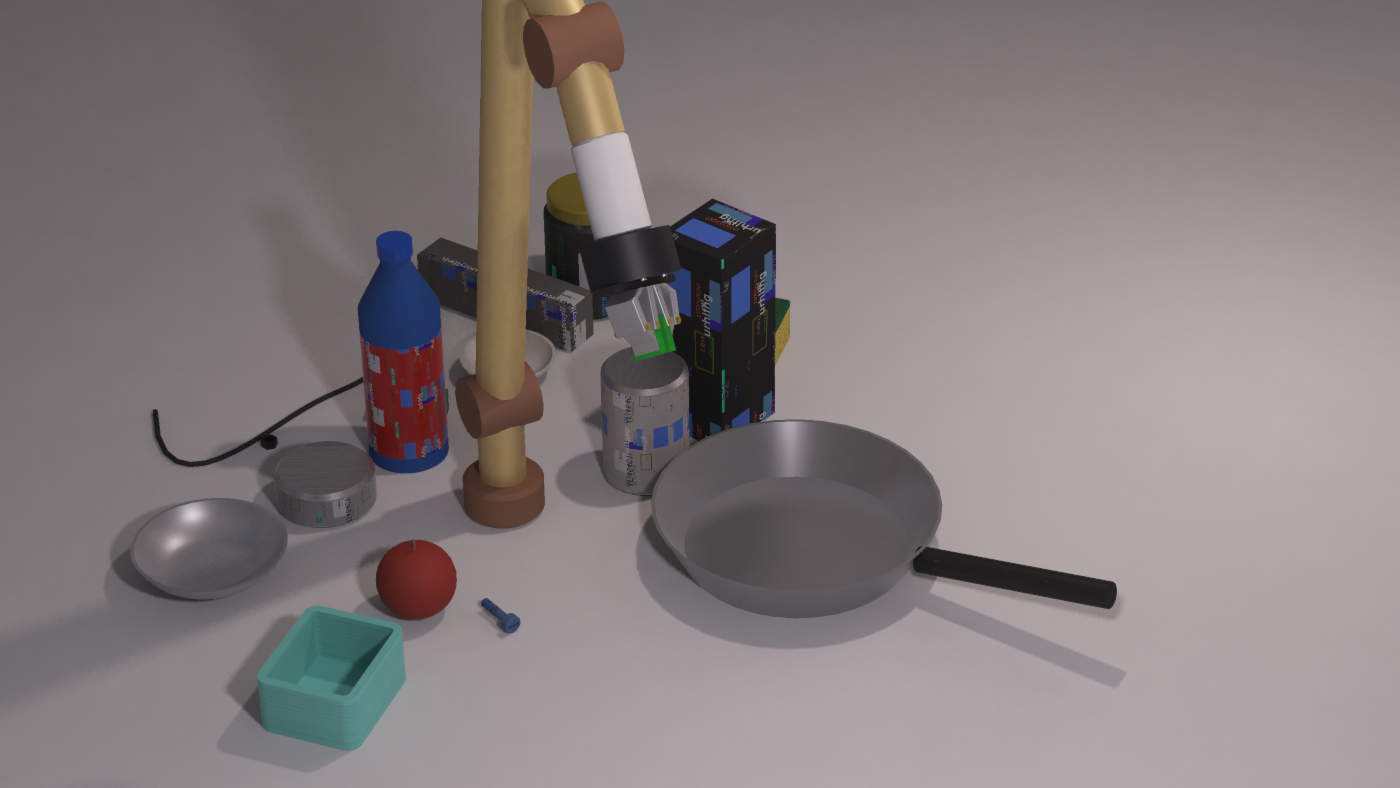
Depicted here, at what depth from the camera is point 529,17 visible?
2.40 m

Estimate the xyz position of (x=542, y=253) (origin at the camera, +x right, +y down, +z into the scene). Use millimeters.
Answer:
(-150, -133, 3063)

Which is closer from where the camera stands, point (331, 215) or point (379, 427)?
point (379, 427)

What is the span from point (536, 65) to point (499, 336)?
32.6 cm

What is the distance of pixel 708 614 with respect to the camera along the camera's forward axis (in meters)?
2.61

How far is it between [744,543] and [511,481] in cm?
20.2

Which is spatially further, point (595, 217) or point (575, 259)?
point (575, 259)

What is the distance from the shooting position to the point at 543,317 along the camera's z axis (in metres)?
2.92

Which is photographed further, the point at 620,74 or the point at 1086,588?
the point at 620,74

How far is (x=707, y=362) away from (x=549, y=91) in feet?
2.15

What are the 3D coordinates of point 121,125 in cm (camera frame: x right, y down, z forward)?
(-58.7, -27.2, 327.0)

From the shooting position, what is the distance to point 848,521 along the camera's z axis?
270.3cm

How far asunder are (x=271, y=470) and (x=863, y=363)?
1.773 ft

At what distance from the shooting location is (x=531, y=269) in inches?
119.67

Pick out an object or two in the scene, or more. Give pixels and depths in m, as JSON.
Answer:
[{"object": "box", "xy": [726, 316], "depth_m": 2.720}]

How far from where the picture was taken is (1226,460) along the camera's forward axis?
109.38 inches

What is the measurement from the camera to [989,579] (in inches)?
101.05

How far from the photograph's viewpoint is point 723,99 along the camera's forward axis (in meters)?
3.31
